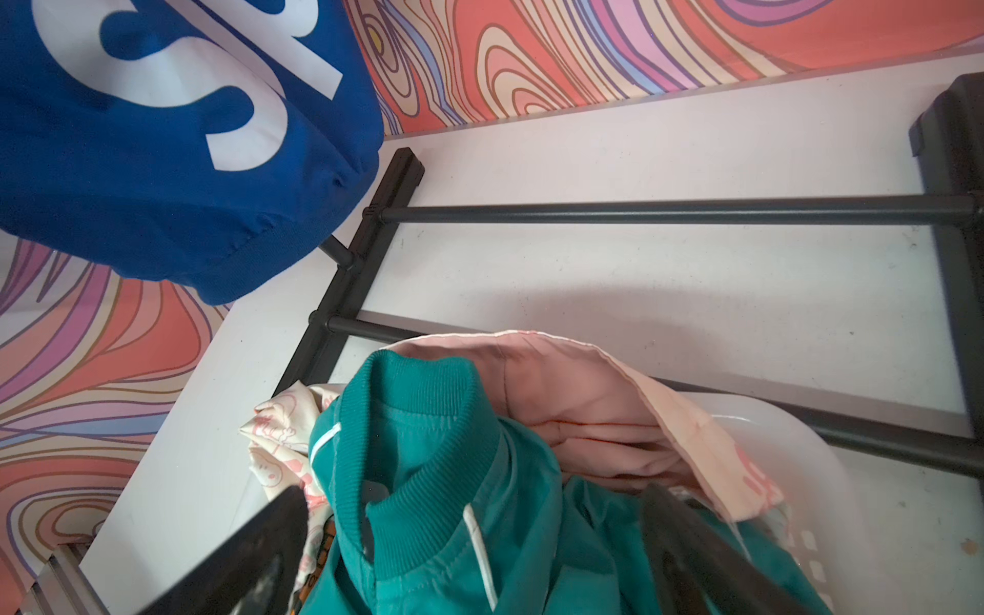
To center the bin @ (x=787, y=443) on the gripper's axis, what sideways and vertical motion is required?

142 mm to the right, then 34 mm down

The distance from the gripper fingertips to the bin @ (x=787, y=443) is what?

156 mm

